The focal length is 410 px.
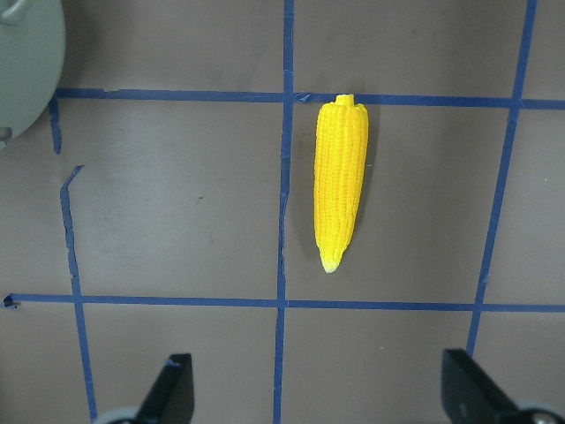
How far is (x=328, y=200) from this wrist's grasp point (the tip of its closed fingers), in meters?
0.26

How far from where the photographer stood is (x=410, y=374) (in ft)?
1.71

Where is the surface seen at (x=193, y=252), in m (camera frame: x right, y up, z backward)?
(-0.104, -0.045, -0.473)

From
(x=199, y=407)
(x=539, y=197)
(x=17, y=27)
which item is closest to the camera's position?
(x=17, y=27)

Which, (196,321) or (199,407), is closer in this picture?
(196,321)

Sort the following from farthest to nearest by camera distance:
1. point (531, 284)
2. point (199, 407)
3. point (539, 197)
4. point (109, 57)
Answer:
point (199, 407) > point (531, 284) > point (539, 197) > point (109, 57)

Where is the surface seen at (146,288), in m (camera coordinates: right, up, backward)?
(-0.162, -0.089, -0.487)

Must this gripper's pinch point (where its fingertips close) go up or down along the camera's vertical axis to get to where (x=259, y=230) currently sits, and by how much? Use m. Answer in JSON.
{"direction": "up", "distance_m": 0.039}

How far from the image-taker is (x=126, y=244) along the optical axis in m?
0.47

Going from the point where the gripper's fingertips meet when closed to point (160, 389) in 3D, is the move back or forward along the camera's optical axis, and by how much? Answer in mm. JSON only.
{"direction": "back", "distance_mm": 41}

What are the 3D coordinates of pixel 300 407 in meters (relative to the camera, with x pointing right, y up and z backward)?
(0.022, -0.255, -0.538)

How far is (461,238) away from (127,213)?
0.38m

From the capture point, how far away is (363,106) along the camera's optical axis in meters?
0.40

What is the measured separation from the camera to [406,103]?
424 millimetres

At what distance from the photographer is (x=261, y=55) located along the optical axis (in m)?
0.41

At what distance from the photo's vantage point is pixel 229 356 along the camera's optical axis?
51.4 centimetres

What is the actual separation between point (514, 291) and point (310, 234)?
0.839 ft

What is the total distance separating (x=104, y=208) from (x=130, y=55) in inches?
6.59

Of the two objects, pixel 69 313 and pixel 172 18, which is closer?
pixel 172 18

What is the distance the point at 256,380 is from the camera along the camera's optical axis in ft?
1.72

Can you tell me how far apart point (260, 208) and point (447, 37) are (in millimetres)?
258

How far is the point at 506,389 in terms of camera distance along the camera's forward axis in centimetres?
53.0

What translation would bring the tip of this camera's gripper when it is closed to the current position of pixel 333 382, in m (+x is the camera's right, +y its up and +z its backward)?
(0.051, -0.159, -0.365)

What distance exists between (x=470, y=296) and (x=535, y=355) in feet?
0.41

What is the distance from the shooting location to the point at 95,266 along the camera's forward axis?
47.9 centimetres

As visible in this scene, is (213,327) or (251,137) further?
(213,327)

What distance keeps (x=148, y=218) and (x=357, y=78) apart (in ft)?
0.89
